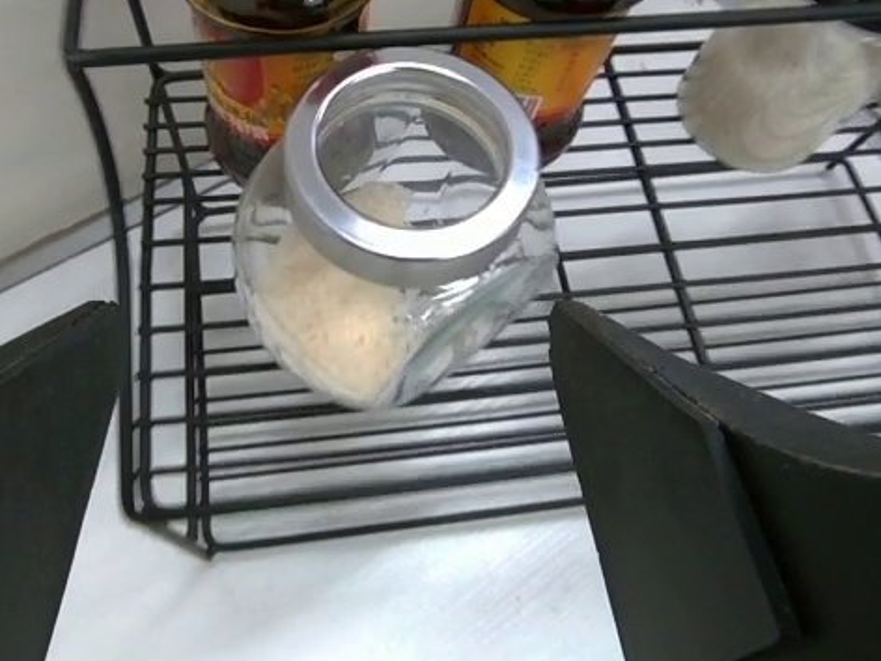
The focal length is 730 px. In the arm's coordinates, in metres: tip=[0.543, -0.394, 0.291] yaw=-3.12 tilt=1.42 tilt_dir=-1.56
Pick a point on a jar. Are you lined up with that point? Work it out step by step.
Jar: at (385, 264)
Where the gripper would land if it went straight down: (324, 525)
Gap right in the image ≈ 0.013 m
Gap up in the image ≈ 0.024 m
Image right, in the arm's axes = (cos(yaw), sin(yaw)) = (cos(-3.12), sin(-3.12)) = (-1.000, -0.022)
Image up, in the arm's axes = (-sin(yaw), cos(yaw)) = (0.022, -1.000)
Move = gap right × image right + gap up × image up = 0.013 × (-1.000, -0.022) + 0.024 × (0.022, -1.000) = (-0.012, -0.024) m
New position = tip + move = (0.543, -0.394) + (-0.012, -0.024) = (0.531, -0.418) m
Length of the move = √((-0.012)² + (-0.024)²) = 0.027 m
Lined up (within 0.02 m)? 0.027 ≥ 0.02, so no
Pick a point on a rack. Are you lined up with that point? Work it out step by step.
Rack: at (803, 281)
Where the gripper would land if it went straight down: (324, 525)
Gap right in the image ≈ 0.296 m
Gap up in the image ≈ 0.143 m
Image right, in the arm's axes = (cos(yaw), sin(yaw)) = (cos(-3.12), sin(-3.12)) = (-1.000, -0.022)
Image up, in the arm's axes = (-sin(yaw), cos(yaw)) = (0.022, -1.000)
Move = gap right × image right + gap up × image up = 0.296 × (-1.000, -0.022) + 0.143 × (0.022, -1.000) = (-0.293, -0.150) m
New position = tip + move = (0.543, -0.394) + (-0.293, -0.150) = (0.250, -0.544) m
Length of the move = √((-0.293)² + (-0.150)²) = 0.329 m
Lined up (within 0.02 m)? 0.329 ≥ 0.02, so no
